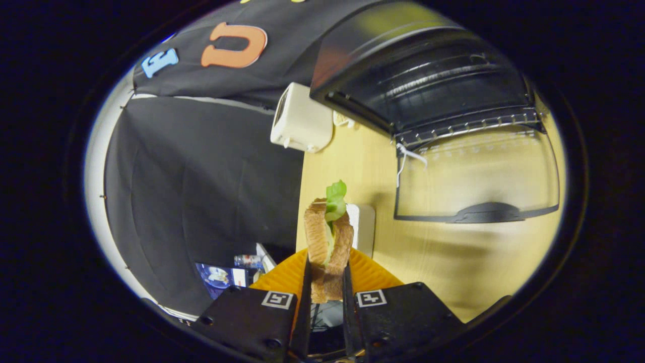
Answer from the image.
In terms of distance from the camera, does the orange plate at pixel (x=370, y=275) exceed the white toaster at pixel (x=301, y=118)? no
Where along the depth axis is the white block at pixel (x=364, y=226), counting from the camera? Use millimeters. 259
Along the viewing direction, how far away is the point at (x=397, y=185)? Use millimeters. 272
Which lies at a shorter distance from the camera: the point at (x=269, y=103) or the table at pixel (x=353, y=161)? table at pixel (x=353, y=161)
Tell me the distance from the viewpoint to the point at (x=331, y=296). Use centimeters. 9.8
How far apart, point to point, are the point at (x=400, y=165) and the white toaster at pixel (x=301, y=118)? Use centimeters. 26.4
